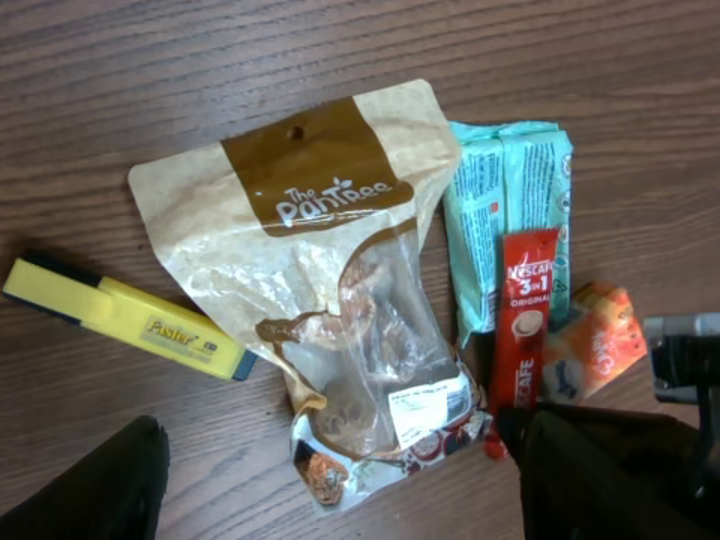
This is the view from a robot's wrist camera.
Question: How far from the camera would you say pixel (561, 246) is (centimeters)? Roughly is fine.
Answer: 28 cm

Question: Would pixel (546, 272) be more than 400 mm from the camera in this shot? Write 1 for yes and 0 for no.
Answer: 0

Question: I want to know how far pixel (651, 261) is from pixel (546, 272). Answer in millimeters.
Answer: 124 mm

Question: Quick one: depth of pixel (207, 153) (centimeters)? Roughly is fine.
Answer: 22 cm

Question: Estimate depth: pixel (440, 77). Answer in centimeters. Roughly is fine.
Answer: 26 cm

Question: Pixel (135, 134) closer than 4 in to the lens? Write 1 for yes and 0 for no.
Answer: 0

